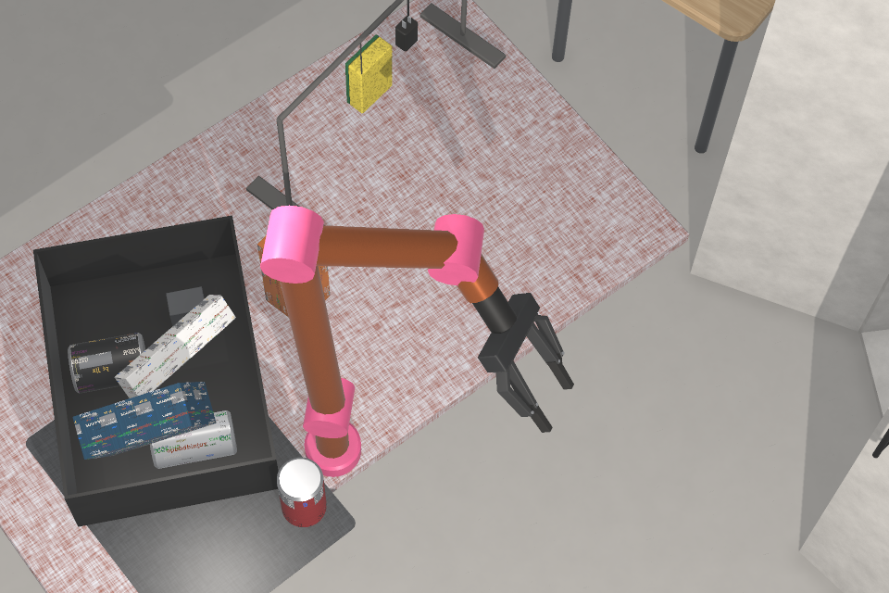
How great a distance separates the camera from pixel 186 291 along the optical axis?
279.8 cm

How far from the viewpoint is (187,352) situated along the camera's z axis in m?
2.72

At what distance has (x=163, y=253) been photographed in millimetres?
2827

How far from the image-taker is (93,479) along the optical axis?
2.71 metres

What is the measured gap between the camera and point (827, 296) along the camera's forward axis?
3715 millimetres

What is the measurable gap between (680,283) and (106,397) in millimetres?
1472

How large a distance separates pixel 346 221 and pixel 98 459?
21.23 inches

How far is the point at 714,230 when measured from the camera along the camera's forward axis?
3652mm

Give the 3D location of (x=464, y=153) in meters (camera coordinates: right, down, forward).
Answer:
(0.032, -0.231, 2.969)

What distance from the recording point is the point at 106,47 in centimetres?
405.9

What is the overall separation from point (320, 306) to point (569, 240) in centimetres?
73.4

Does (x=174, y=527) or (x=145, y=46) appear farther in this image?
(x=145, y=46)

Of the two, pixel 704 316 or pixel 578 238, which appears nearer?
pixel 578 238

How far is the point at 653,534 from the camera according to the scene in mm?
3596

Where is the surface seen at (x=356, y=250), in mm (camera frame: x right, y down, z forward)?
(-105, -54, 2185)

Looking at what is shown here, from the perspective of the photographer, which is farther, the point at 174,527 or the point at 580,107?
the point at 580,107

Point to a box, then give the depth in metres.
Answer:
(143, 420), 2.569 metres

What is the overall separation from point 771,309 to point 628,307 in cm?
29.8
